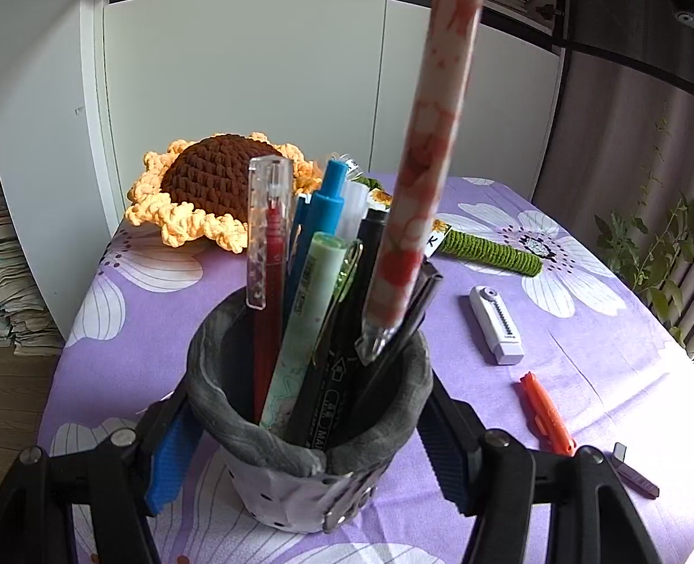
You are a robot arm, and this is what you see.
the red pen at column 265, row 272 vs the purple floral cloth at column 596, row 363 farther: purple floral cloth
